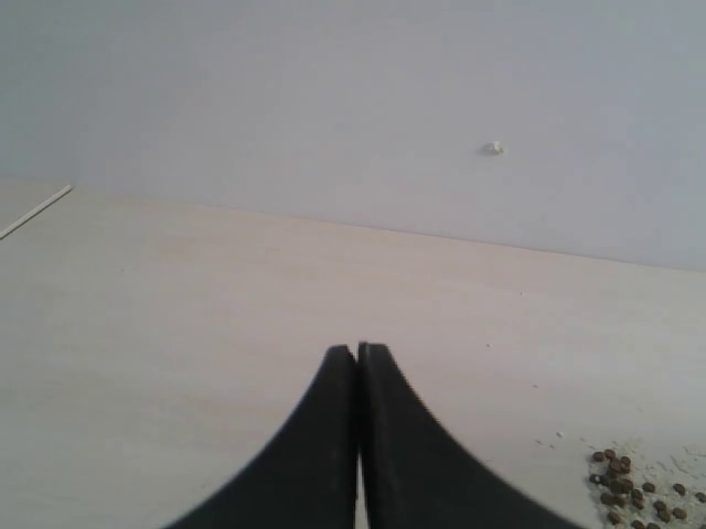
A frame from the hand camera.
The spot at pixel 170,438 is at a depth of 0.366 metres.
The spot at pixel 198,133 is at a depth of 0.655 metres.
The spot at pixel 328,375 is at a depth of 0.100 metres.
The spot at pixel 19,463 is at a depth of 0.334 metres.
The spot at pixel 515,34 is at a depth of 0.592 metres.
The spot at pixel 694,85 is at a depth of 0.617 metres.
